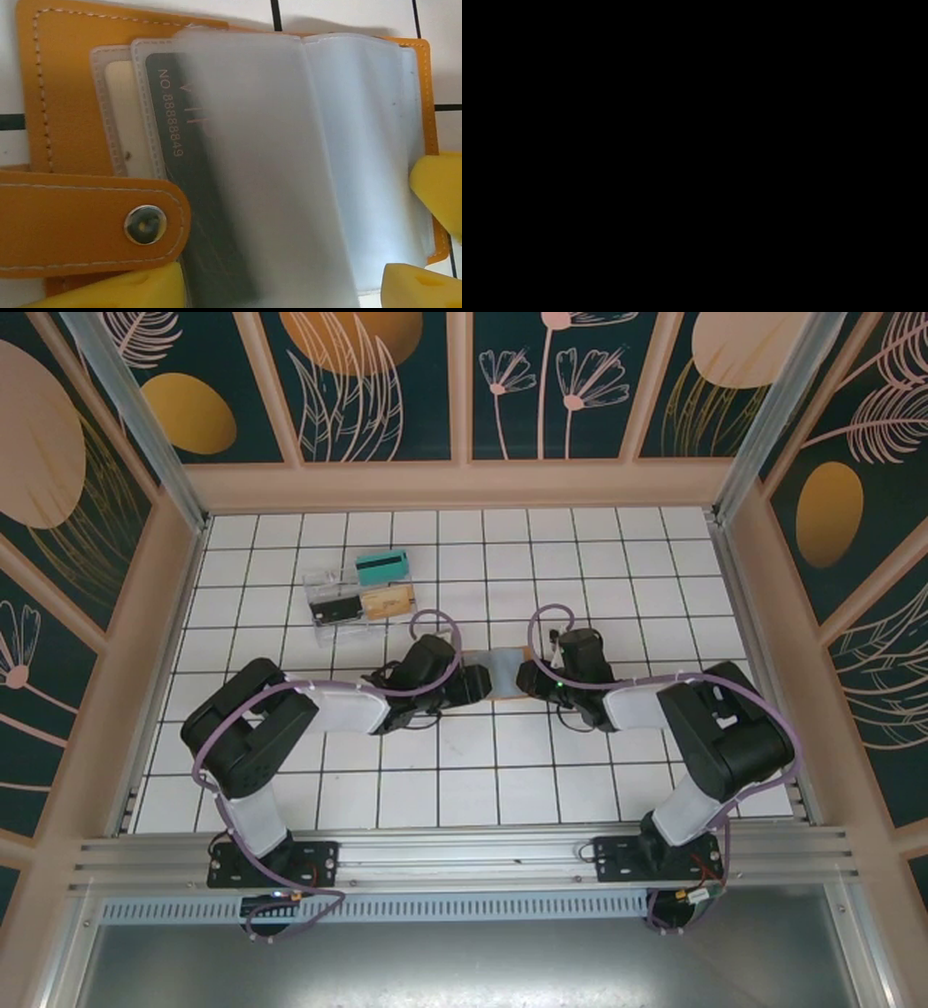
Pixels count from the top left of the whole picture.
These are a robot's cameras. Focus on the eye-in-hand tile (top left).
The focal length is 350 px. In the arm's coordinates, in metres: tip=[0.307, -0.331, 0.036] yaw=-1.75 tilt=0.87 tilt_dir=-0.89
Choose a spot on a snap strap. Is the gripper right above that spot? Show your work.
Snap strap: pixel (86, 224)
Where the gripper would land: (253, 271)
Gap right in the picture: about -0.047 m
Gap up in the picture: about 0.015 m
Picture right, in the arm's axes = (cos(yaw), sin(yaw)) = (cos(-1.75), sin(-1.75)) = (-0.178, -0.984)
Picture up, in the arm's axes = (-sin(yaw), cos(yaw)) = (0.984, -0.178)
Move = gap right * picture right + gap up * picture up = -0.047 * (-0.178, -0.984) + 0.015 * (0.984, -0.178) = (0.023, 0.044) m
New position = tip + move = (0.307, -0.331) + (0.023, 0.044) = (0.330, -0.287) m
Length of the move = sqrt(0.023^2 + 0.044^2) = 0.050 m
Lined up (within 0.02 m)? 0.050 >= 0.02, so no
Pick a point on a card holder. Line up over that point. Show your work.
Card holder: pixel (77, 53)
Where the gripper would land: (253, 271)
Gap right in the picture: about -0.051 m
Gap up in the picture: about 0.058 m
Picture right, in the arm's axes = (cos(yaw), sin(yaw)) = (cos(-1.75), sin(-1.75)) = (-0.178, -0.984)
Picture up, in the arm's axes = (-sin(yaw), cos(yaw)) = (0.984, -0.178)
Move = gap right * picture right + gap up * picture up = -0.051 * (-0.178, -0.984) + 0.058 * (0.984, -0.178) = (0.066, 0.040) m
New position = tip + move = (0.307, -0.331) + (0.066, 0.040) = (0.373, -0.291) m
Length of the move = sqrt(0.066^2 + 0.040^2) = 0.077 m
Already lined up (within 0.02 m)? 0.077 >= 0.02, so no
